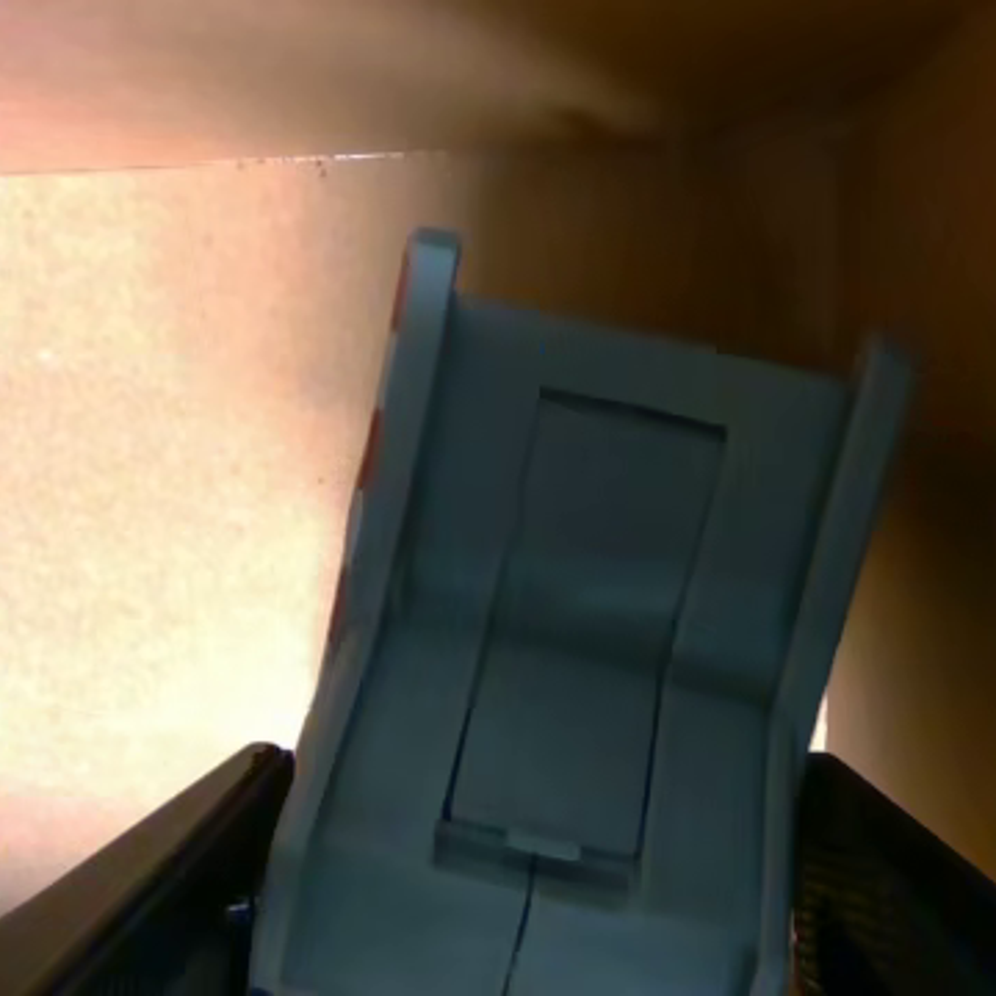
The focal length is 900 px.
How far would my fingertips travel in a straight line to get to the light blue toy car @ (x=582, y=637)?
The gap between the jaw tips and the light blue toy car @ (x=582, y=637) is about 1.0 in.
